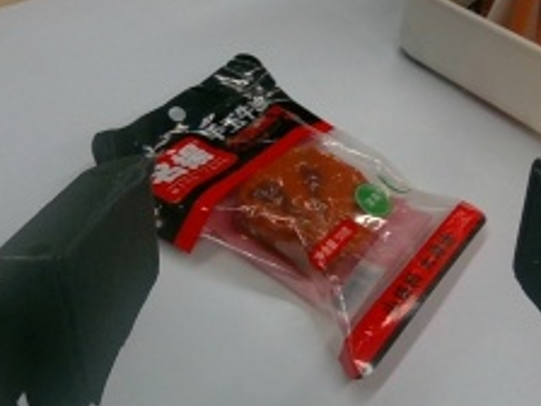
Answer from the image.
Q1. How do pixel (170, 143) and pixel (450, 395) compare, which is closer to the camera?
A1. pixel (450, 395)

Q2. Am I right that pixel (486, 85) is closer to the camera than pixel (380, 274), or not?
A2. no

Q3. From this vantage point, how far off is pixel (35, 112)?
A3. 27.5 cm

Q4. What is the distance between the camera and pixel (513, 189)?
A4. 26.6 cm

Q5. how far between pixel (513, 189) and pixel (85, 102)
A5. 22.9 cm

